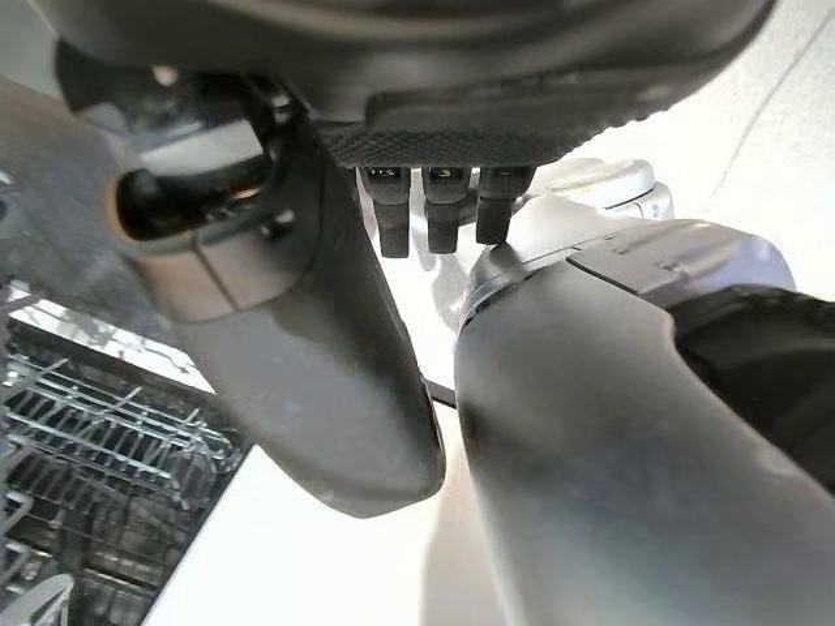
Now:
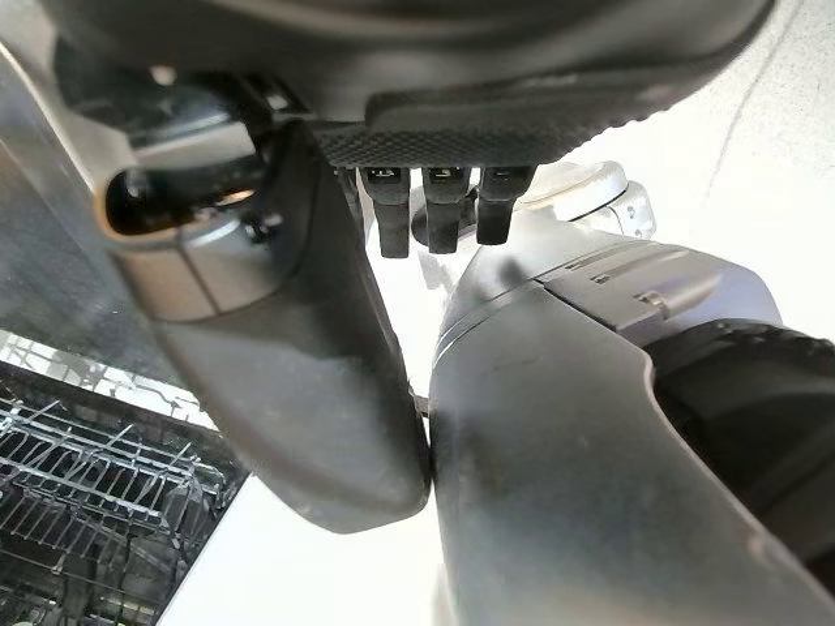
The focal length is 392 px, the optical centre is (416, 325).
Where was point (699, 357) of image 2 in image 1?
on the gripper
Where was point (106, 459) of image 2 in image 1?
[112, 420]
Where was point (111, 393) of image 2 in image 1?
[120, 354]
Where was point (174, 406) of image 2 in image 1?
[183, 372]
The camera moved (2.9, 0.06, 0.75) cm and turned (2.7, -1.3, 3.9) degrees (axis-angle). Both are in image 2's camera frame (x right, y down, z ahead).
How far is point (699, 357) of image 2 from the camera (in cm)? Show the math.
Match in image 1: it moves with the camera, so can't triangulate
Depth ≈ 7.0 cm
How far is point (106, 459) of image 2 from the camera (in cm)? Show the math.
Match in image 1: (112, 420)
Lens distortion: small
Without the rotation = (112, 420) rotated by (-2.7, 1.3, -3.9) degrees = (130, 458)
Shift in x = 130 - 106 = 24 px
Pixels from centre = 130 - 416 = -286 px
Depth = (focal length × move right - pixels from centre × move ahead) / shift = (392 × 2.9 - (-286) × 0.75) / 24 = (1136.8 - (-214.5)) / 24 = 1351.3 / 24 = 56.3 cm
